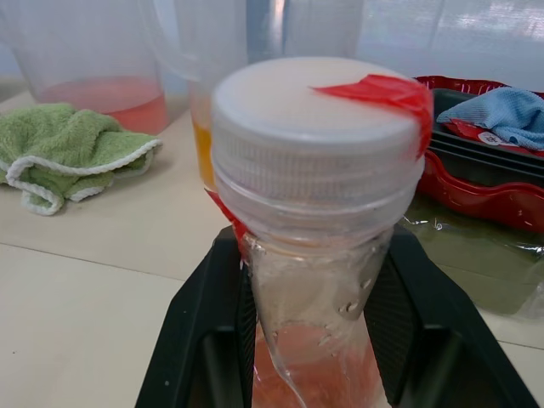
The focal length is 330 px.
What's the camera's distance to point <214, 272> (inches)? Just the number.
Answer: 2.5
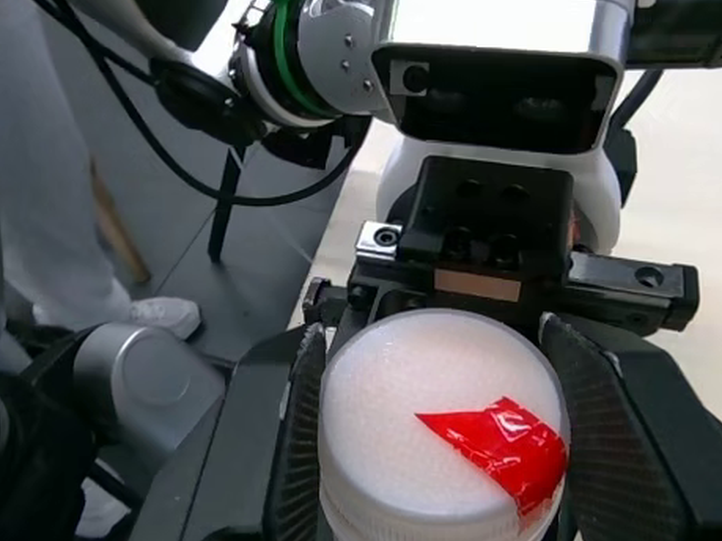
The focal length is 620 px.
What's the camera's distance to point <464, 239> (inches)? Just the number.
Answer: 5.1
